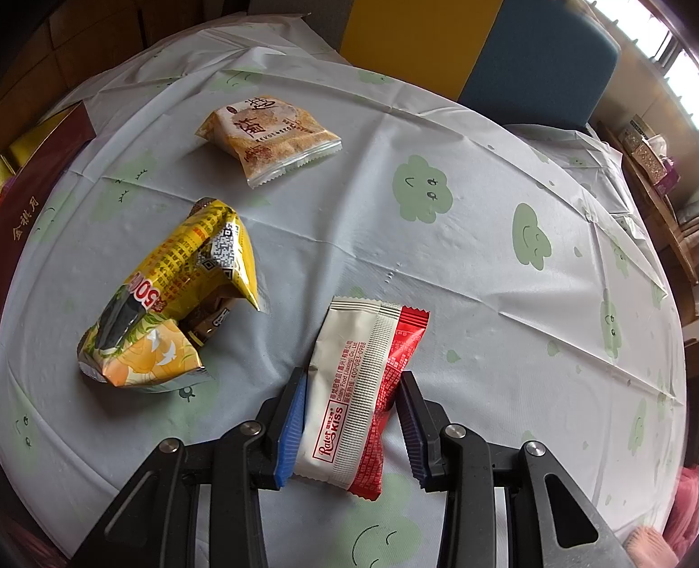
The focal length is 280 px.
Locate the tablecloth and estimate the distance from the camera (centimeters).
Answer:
(466, 279), 15.5 centimeters

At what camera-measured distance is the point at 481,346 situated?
13.8 centimetres

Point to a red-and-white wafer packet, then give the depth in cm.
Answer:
(360, 395), 10.2 cm

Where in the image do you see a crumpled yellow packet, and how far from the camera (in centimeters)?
(174, 288), 9.4 centimeters

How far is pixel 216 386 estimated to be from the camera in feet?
0.35

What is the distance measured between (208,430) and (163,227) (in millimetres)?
115

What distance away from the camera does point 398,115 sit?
8.50 inches

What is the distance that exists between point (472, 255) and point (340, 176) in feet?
0.32

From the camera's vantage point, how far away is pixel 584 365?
0.479 feet

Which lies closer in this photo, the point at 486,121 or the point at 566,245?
the point at 566,245

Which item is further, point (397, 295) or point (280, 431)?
point (397, 295)

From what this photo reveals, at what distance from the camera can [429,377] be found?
127mm

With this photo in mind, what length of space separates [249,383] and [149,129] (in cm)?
23.4

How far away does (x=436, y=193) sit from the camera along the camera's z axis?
7.11 inches

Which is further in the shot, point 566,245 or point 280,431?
point 566,245

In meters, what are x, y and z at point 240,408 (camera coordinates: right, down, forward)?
(-0.048, 0.054, 0.106)

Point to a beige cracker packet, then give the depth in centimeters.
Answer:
[268, 137], 15.1 centimeters

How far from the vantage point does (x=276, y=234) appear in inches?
5.73

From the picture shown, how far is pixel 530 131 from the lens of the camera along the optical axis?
538 mm

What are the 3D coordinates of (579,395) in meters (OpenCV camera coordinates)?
(0.166, 0.076, 0.135)

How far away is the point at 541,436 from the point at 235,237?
198 millimetres
